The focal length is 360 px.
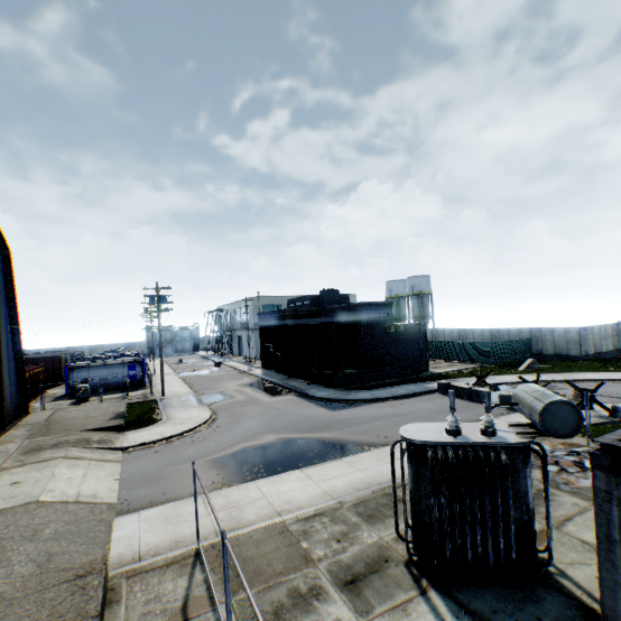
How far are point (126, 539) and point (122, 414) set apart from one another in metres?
14.9

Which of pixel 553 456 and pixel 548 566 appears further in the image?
pixel 553 456

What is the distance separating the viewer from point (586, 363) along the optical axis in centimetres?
3309

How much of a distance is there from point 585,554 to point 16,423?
1118 inches

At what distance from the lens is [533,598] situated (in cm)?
698

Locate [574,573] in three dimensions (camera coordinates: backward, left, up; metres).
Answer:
(-7.56, -5.68, -5.67)

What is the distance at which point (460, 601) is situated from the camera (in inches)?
276

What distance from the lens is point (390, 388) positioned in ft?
92.7

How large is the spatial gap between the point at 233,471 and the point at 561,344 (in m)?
36.4

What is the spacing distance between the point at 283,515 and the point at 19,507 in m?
8.31

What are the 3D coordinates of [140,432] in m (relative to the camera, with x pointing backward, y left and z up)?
(-20.41, 9.73, -7.02)

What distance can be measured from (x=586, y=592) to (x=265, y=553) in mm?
6949

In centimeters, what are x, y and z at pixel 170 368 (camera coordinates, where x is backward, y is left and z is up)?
(-5477, 2137, -898)

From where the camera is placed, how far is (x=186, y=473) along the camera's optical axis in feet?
48.0

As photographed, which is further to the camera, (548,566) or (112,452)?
(112,452)

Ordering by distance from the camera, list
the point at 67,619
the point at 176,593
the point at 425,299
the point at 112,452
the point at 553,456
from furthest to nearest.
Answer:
the point at 425,299 > the point at 112,452 > the point at 553,456 > the point at 176,593 > the point at 67,619

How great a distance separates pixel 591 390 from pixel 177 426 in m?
22.3

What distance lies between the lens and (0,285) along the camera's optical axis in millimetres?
21865

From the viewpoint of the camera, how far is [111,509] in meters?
11.9

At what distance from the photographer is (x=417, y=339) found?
35.2m

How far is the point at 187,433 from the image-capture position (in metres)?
20.2

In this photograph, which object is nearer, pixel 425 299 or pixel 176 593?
pixel 176 593

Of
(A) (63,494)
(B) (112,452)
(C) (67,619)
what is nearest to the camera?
(C) (67,619)
